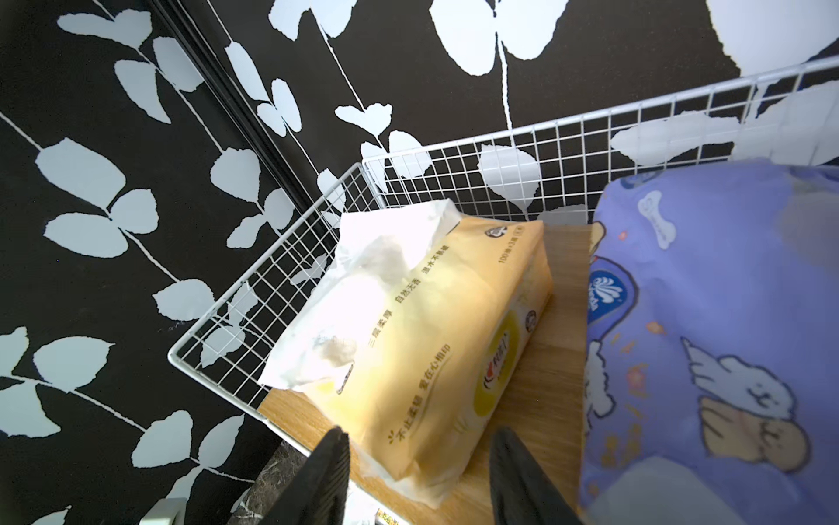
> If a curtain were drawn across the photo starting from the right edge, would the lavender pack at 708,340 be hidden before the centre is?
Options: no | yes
yes
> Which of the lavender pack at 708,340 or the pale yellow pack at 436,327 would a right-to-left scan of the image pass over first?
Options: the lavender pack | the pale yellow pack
the lavender pack
